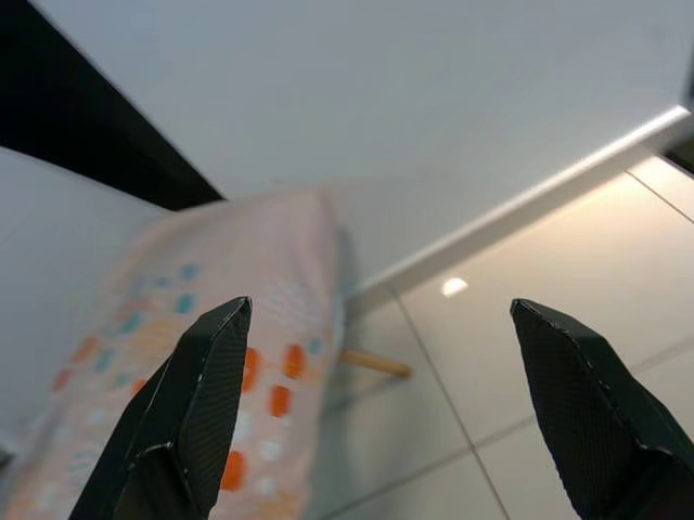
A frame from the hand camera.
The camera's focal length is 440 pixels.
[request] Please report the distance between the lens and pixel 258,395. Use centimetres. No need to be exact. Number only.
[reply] 39
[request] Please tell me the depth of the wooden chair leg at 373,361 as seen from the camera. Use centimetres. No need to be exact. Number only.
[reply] 79
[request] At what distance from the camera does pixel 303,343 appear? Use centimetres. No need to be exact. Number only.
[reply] 44
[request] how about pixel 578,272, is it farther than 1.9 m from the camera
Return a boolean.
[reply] False
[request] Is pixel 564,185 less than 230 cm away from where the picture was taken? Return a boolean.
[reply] True
